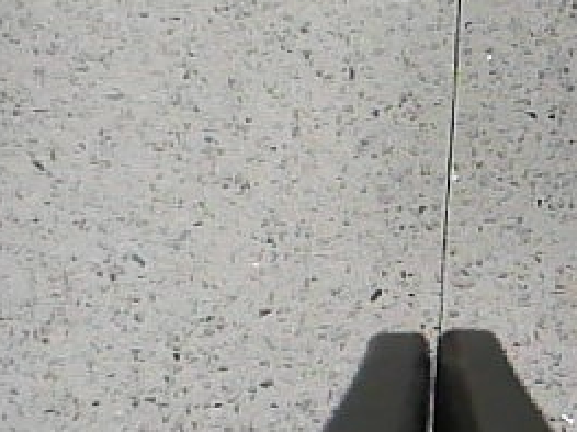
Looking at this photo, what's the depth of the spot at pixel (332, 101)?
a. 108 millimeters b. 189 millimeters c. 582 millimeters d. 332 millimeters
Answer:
d
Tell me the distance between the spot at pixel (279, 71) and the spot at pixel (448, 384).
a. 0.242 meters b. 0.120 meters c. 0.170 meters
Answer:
a
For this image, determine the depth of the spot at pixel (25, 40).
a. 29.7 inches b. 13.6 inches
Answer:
b
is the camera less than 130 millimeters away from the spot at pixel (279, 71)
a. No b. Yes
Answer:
a
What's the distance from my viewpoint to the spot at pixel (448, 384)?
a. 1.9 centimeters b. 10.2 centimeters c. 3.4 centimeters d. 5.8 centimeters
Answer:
b
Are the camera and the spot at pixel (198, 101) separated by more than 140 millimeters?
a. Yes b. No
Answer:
a
